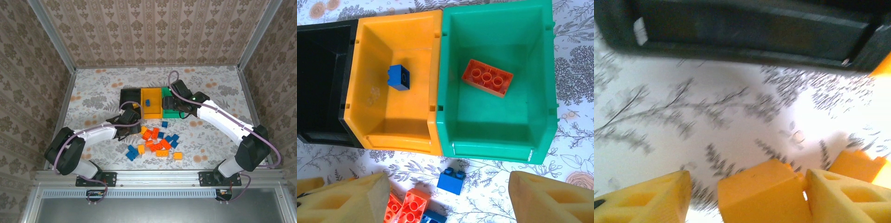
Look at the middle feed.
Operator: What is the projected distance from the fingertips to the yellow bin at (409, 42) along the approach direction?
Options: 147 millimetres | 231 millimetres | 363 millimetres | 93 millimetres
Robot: 231 millimetres
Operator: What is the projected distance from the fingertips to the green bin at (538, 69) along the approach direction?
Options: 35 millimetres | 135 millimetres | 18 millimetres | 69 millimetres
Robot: 135 millimetres
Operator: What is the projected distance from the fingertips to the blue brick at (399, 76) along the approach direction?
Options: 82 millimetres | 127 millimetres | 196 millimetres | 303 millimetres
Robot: 196 millimetres
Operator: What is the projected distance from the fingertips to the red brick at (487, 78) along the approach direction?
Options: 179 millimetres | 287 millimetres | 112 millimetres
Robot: 179 millimetres
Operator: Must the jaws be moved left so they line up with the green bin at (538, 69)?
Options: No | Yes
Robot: No
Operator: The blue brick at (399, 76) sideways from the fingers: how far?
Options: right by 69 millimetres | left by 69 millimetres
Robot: left by 69 millimetres
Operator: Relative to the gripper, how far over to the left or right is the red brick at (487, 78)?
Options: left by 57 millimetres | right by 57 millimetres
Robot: right by 57 millimetres
